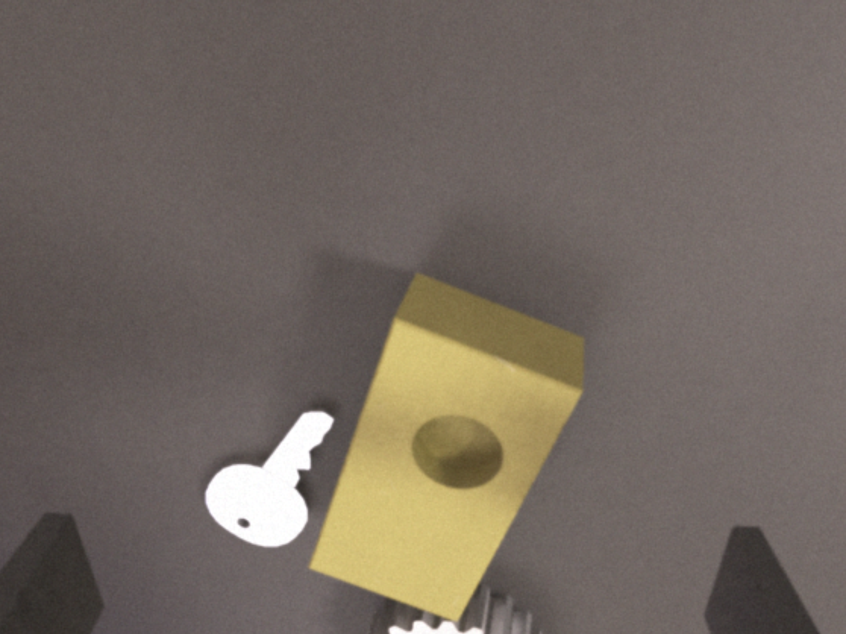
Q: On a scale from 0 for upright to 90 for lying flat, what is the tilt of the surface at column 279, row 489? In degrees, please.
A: 88
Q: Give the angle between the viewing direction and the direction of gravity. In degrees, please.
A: 30
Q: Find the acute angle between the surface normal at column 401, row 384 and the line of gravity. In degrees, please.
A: 0
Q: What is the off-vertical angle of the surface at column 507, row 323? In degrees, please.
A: 0
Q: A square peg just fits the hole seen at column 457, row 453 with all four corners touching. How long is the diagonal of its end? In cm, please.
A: 1.8
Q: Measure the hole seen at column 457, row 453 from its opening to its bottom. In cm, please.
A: 0.7
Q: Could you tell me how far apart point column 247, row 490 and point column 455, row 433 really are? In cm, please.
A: 6.1
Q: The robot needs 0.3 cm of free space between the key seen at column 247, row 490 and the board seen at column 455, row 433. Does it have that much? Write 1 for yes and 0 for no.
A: 1
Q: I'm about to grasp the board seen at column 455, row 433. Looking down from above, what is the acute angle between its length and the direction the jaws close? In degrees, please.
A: 72
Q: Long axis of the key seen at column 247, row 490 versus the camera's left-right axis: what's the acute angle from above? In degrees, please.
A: 56
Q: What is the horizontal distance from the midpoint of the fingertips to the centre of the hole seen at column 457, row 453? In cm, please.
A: 0.8
